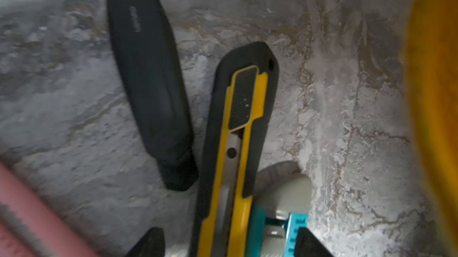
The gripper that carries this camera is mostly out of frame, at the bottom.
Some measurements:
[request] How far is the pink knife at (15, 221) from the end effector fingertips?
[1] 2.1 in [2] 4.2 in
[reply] 2
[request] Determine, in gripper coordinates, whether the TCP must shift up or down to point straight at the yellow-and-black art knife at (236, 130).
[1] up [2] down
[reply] 1
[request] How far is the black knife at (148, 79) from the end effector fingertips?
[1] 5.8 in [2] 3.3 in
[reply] 2
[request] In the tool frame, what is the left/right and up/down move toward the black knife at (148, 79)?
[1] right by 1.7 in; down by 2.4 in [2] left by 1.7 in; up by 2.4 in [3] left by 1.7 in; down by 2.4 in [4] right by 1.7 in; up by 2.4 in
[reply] 2
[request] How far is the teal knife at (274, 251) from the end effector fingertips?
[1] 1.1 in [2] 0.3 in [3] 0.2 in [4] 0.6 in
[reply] 1
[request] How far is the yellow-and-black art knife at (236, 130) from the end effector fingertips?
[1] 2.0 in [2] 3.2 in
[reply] 1
